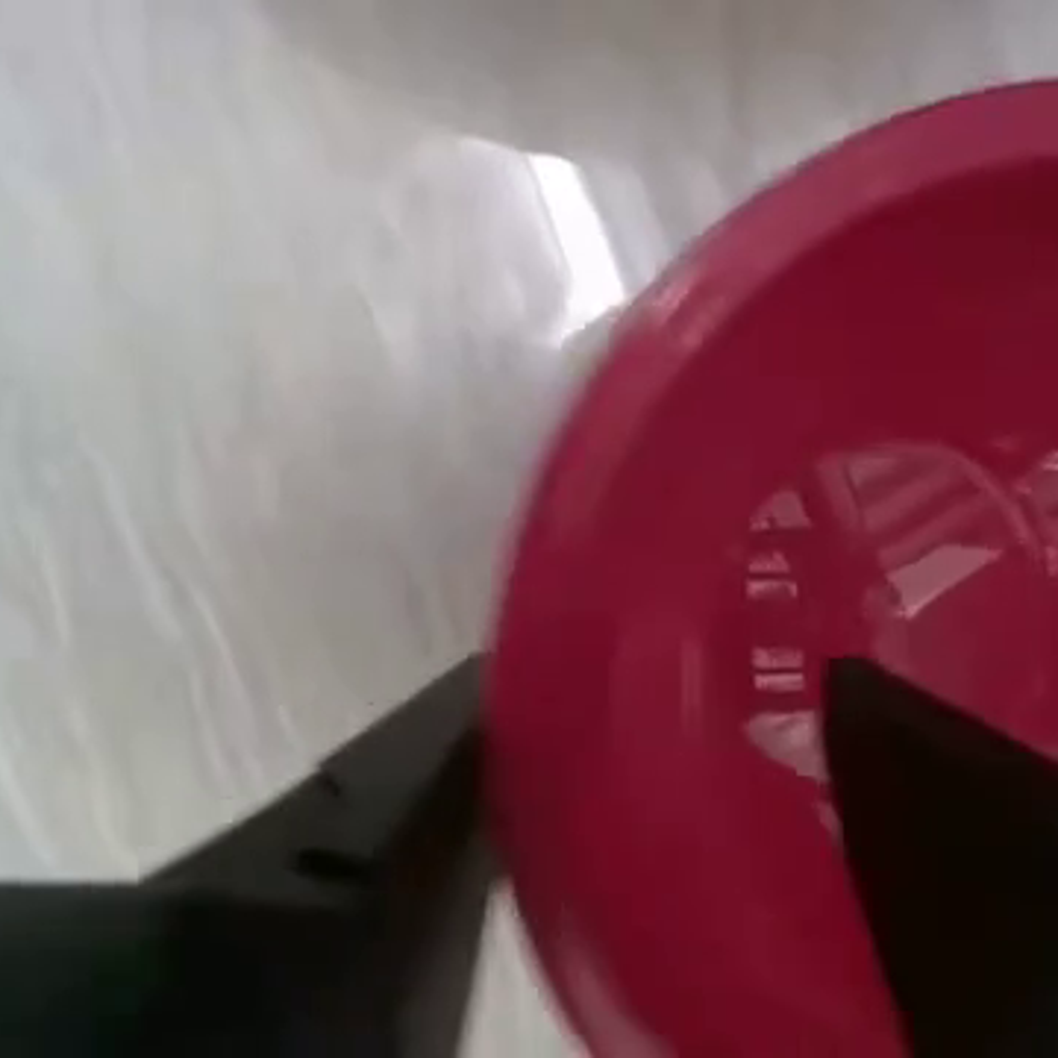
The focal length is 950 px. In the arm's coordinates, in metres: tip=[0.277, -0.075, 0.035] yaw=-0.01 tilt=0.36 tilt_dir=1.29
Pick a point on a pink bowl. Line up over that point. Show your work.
Pink bowl: at (1035, 427)
Where the gripper would land: (654, 694)
Offset right in the image ≈ 0.046 m
Offset up in the image ≈ 0.031 m
Image right, in the arm's axes = (cos(yaw), sin(yaw)) = (cos(-0.01), sin(-0.01)) = (1.000, -0.010)
Image up, in the arm's axes = (-sin(yaw), cos(yaw)) = (0.010, 1.000)
Move = offset right × image right + offset up × image up = 0.046 × (1.000, -0.010) + 0.031 × (0.010, 1.000) = (0.046, 0.031) m
Goal = tip + move = (0.277, -0.075) + (0.046, 0.031) = (0.323, -0.044) m
Distance to move = √(0.046² + 0.031²) = 0.055 m
Lined up before moving (within 0.02 m)? 0.055 ≥ 0.02, so no
